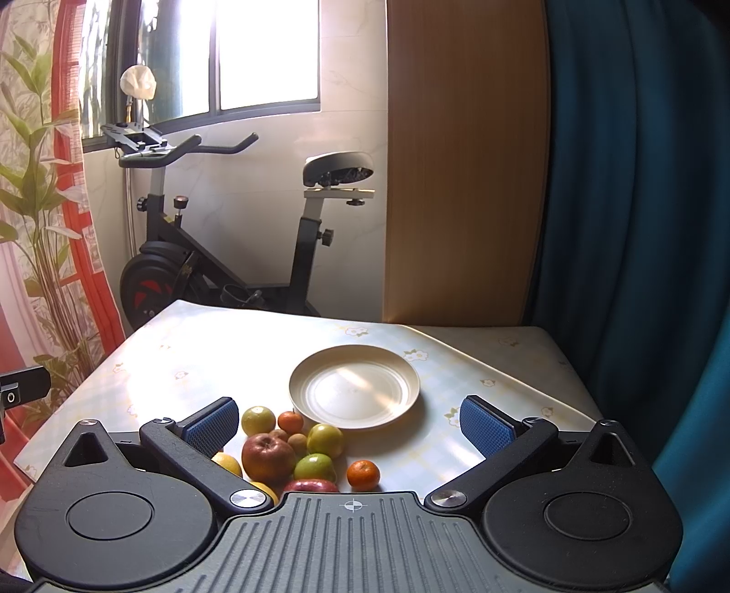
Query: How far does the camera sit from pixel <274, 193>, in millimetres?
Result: 1225
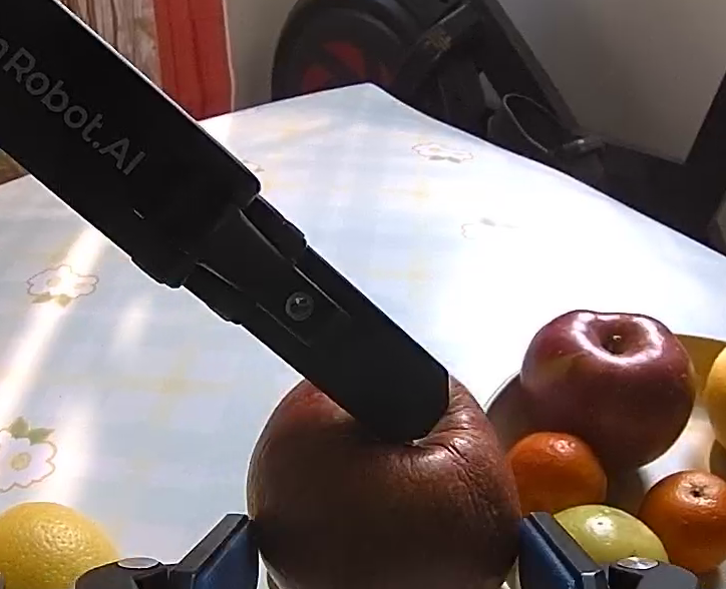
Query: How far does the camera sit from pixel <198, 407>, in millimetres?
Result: 322
